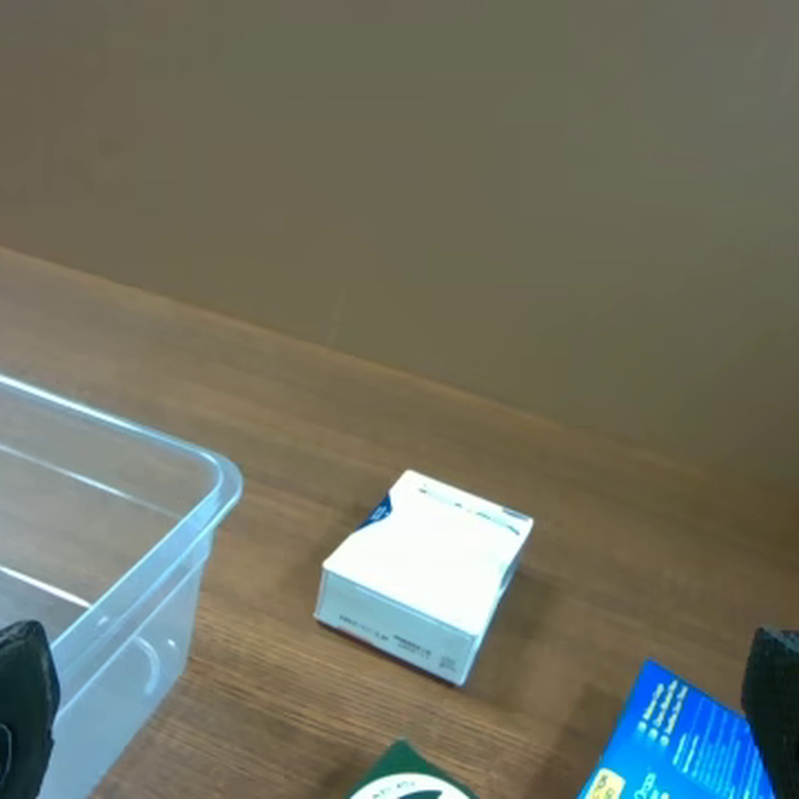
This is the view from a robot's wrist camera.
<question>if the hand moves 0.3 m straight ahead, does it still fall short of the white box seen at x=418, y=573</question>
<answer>no</answer>
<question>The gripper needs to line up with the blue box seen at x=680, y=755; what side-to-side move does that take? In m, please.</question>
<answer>0.10 m to the right</answer>
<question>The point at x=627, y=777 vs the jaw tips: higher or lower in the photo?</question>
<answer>lower</answer>
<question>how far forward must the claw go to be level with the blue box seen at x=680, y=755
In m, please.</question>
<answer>0.13 m</answer>
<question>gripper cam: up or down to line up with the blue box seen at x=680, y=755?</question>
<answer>down</answer>
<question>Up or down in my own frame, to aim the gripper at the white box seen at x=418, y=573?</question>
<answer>down</answer>
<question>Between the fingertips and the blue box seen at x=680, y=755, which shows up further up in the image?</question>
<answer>the fingertips</answer>
